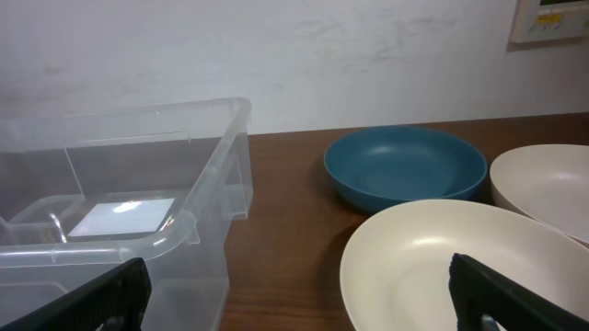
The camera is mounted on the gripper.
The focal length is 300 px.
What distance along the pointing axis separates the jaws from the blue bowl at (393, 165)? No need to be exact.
about 35 centimetres
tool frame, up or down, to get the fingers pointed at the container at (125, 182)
down
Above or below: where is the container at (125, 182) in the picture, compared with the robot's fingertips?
above
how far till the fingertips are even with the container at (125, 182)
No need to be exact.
about 33 centimetres
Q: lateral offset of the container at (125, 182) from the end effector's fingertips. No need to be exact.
left: 26 centimetres
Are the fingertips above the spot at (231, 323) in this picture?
yes
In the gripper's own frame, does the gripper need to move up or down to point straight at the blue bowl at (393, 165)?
down
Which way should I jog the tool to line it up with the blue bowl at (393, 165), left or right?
right
